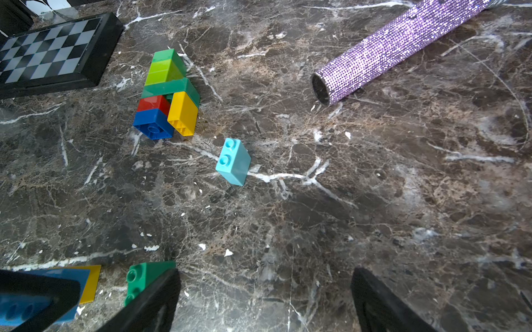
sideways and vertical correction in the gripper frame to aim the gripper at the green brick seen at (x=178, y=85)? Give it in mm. left 107 mm, then up 72 mm
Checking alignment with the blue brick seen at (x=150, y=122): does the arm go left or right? left
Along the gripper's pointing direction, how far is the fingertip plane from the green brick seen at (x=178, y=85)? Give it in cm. around 18.6 cm
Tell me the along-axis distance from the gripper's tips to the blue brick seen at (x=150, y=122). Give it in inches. around 6.1 in
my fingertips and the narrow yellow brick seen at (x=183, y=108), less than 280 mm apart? yes
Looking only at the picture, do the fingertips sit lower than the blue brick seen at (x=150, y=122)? yes
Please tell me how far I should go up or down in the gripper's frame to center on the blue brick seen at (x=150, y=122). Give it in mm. up 37 mm
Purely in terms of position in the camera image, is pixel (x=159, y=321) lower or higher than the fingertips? lower
